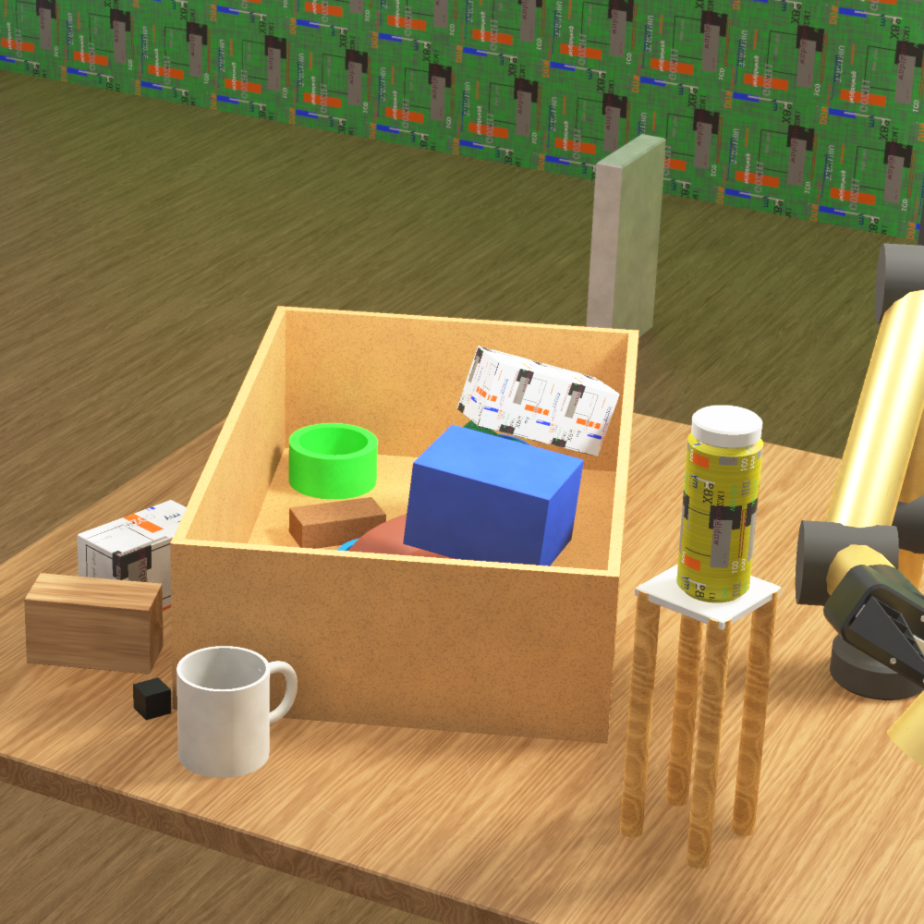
From the box at (492, 499) to the cube at (151, 699) it is 36 cm.
The distance between the lens and the cube at (151, 699) is 227 cm.
From the lens, the box at (492, 499) is about 231 cm away.
The camera sees the block at (93, 623) at a depth of 234 cm.
The spot at (698, 188) appears at a camera distance of 586 cm.
The scene depth at the spot at (81, 746) is 223 cm.
The depth of the spot at (345, 496) minus the depth of the spot at (696, 601) comes out to 69 cm.
Measured from the camera, the spot at (646, 740) is 209 cm away.
